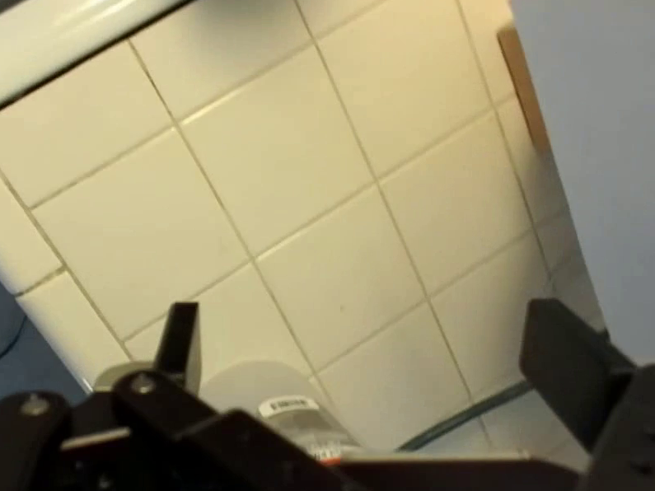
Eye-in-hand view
- Work out how far the jar seen at <248, 392> is from the camera's viewpoint. Reply in plain English.
- Around 41.6 centimeters.
- how far between the point at <30, 458> and the point at <624, 393>
Reply in plain English.
- Close to 10.4 centimeters.
- What's the distance from my viewpoint to the point at <51, 2>? Reply in plain English.
- The depth is 34.4 centimeters.
- what depth is the point at <429, 234> at
Reply in plain English.
- Around 49.3 centimeters.
